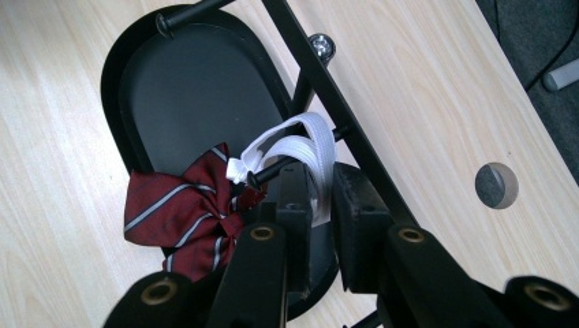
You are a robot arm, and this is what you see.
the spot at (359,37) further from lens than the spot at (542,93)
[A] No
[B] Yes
A
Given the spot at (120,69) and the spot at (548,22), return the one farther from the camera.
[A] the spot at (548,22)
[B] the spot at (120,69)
A
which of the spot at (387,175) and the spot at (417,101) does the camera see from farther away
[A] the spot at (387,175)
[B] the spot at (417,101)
B
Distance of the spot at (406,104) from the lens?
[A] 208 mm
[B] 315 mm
B
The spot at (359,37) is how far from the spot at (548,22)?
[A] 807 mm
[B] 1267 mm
B
